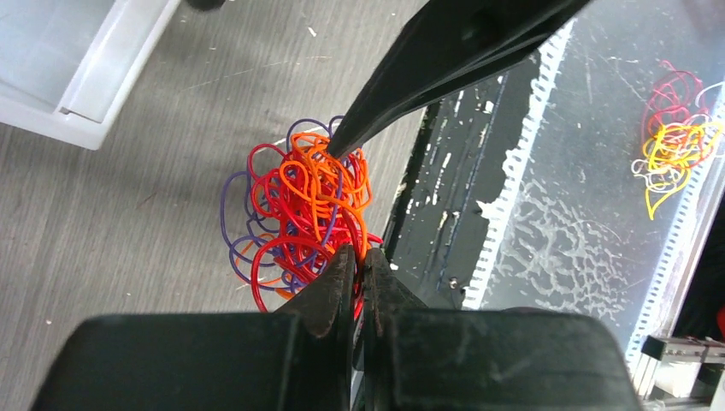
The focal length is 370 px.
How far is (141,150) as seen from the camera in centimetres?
23.7

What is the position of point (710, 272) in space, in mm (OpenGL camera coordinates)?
(698, -130, -732)

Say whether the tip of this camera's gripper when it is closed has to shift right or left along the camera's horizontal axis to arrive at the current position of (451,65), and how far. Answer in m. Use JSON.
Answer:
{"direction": "right", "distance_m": 0.024}

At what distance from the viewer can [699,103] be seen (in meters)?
0.517

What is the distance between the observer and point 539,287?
434mm

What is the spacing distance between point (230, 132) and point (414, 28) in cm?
20.1

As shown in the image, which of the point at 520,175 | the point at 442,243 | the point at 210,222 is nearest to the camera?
the point at 210,222

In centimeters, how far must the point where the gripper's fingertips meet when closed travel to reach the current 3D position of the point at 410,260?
20.7

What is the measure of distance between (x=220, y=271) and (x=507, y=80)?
12.21 inches

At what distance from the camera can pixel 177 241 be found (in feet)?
0.842

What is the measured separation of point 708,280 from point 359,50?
2.845 ft

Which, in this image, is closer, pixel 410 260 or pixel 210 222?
pixel 210 222

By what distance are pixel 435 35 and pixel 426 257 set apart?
0.287 meters

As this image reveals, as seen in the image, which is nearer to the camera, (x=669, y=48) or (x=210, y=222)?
(x=210, y=222)

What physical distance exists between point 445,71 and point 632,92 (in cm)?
48.5

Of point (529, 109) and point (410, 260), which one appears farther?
point (529, 109)

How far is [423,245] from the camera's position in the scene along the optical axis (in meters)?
0.351

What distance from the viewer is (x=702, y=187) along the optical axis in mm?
566

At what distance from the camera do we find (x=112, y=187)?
234 millimetres

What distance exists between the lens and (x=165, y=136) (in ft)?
0.793

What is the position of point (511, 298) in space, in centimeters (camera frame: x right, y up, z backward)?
(16.9, -10.2, -41.7)

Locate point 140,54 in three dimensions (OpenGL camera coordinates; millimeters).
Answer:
(-122, 84, -201)

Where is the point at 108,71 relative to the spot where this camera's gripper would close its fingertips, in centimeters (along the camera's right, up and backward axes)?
(-13.0, 8.9, -4.1)

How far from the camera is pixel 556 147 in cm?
40.4

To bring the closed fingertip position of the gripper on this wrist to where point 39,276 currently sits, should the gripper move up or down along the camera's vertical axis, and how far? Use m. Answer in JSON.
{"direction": "down", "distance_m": 0.024}

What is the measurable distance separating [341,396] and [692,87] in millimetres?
664

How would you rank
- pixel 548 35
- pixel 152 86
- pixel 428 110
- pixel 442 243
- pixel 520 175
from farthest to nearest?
pixel 520 175
pixel 442 243
pixel 428 110
pixel 152 86
pixel 548 35
